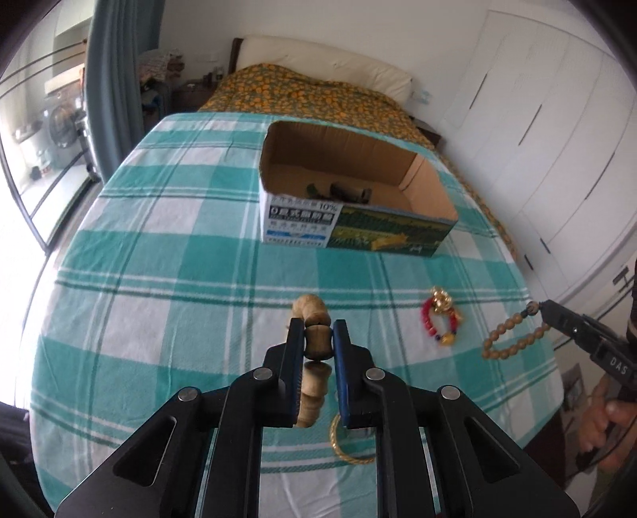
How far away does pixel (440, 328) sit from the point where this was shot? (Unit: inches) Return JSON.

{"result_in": 11.8}

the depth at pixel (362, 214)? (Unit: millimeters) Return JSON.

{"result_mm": 288}

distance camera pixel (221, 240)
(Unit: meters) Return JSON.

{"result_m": 0.303}

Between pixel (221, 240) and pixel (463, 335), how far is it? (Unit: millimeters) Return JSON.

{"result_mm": 362}

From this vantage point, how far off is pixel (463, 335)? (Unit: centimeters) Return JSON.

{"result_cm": 30.0}

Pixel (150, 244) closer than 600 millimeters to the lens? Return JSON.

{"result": true}

